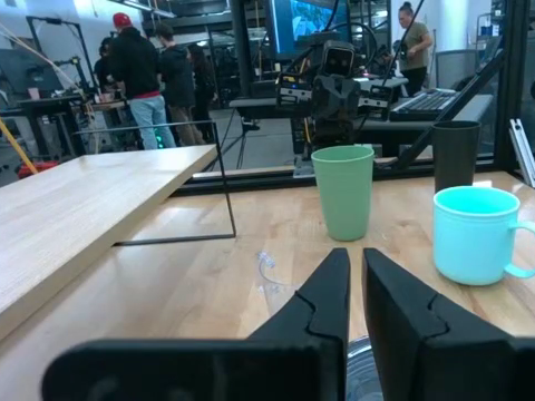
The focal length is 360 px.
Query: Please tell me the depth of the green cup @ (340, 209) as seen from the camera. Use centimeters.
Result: That's 50 centimeters.
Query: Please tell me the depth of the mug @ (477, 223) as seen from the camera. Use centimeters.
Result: That's 35 centimeters.
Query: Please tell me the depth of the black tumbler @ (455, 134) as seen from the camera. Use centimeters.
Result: That's 56 centimeters.
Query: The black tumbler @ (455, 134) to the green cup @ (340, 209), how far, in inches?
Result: Just about 9 inches.
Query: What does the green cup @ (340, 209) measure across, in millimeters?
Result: 69 millimeters
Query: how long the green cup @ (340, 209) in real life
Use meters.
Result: Approximately 0.14 meters.
